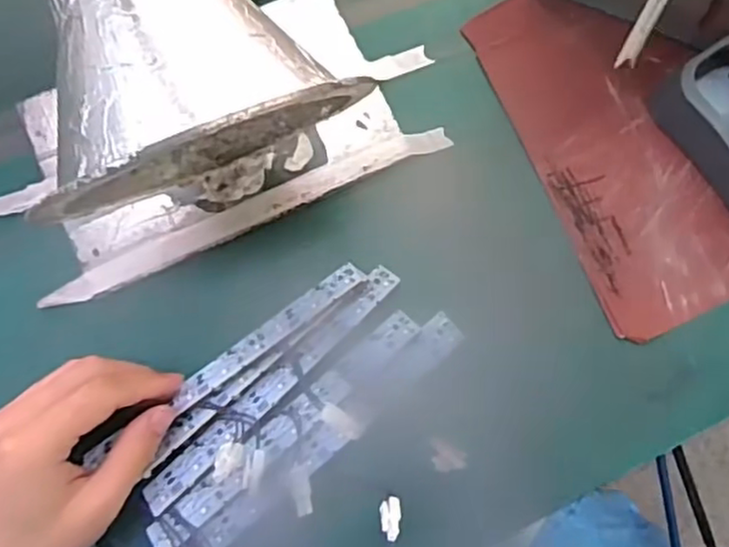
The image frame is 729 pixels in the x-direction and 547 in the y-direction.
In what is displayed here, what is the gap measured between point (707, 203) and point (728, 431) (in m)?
0.823

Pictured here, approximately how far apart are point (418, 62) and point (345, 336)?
19.8cm

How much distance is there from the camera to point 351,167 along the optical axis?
448 millimetres

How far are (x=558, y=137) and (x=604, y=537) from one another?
15.43 inches

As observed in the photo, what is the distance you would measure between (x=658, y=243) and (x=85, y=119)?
0.343 m

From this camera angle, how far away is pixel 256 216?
0.442 metres

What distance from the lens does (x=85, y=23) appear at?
305mm

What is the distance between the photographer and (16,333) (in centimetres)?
57.9

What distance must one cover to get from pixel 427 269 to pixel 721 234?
0.202 meters

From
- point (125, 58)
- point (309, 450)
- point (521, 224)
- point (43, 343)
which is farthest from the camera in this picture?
point (43, 343)

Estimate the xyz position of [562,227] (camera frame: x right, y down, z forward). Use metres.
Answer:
(0.132, -0.031, 0.437)

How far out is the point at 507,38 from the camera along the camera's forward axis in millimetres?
471

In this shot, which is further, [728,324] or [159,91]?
[728,324]

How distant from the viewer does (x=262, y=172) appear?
0.451m

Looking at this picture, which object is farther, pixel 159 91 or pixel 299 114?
pixel 299 114

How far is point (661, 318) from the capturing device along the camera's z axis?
0.421 metres

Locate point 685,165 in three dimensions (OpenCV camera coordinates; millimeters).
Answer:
(222, -75, 446)

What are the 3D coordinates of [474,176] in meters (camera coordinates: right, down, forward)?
(0.076, -0.066, 0.451)

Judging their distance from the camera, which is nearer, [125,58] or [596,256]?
[125,58]

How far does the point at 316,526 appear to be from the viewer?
0.389 meters

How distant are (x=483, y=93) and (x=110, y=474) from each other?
32.8cm

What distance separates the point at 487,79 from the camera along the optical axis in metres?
0.464

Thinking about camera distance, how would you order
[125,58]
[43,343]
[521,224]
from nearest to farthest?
[125,58] → [521,224] → [43,343]
